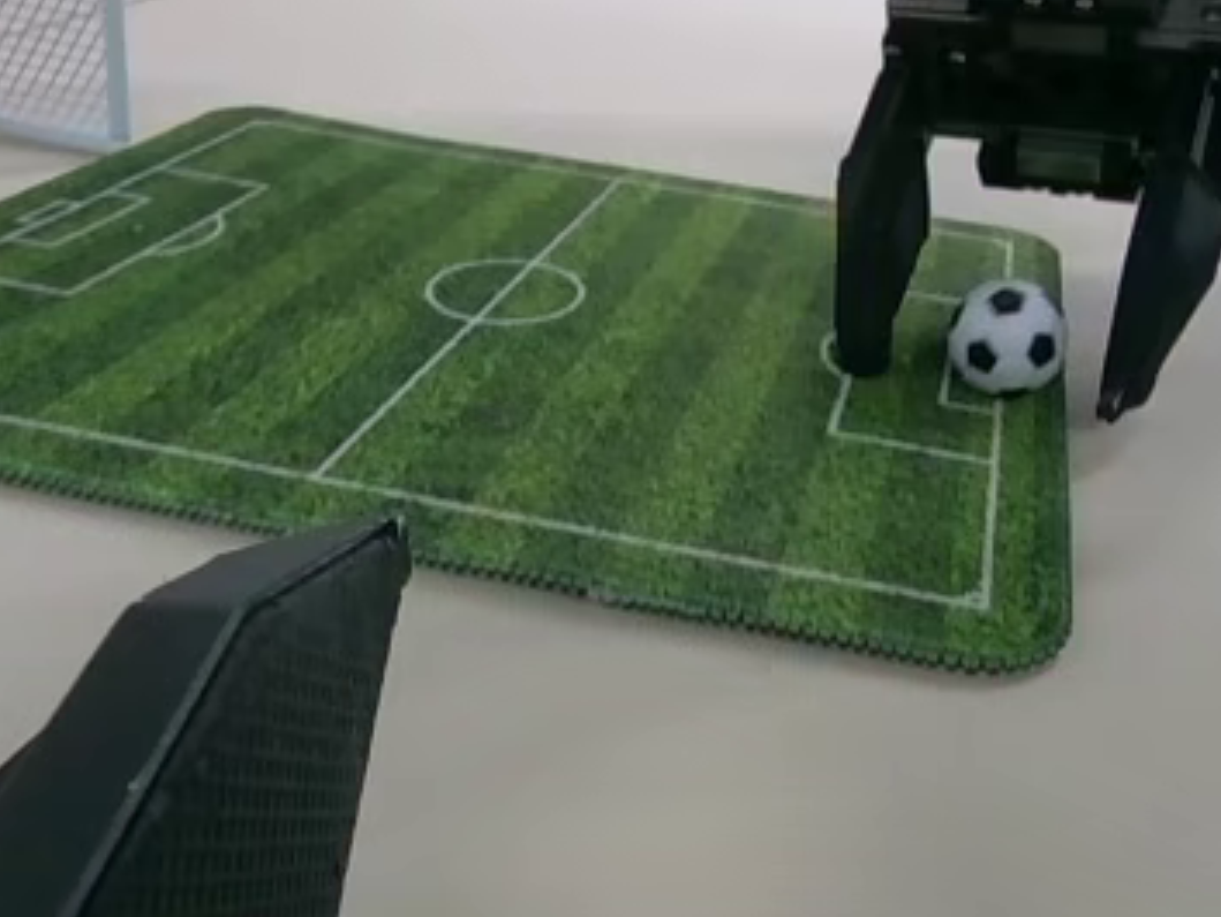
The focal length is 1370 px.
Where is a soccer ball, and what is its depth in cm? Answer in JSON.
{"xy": [1004, 337], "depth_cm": 27.2}
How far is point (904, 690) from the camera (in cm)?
18.9
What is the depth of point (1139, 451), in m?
0.260
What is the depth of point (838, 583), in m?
0.207
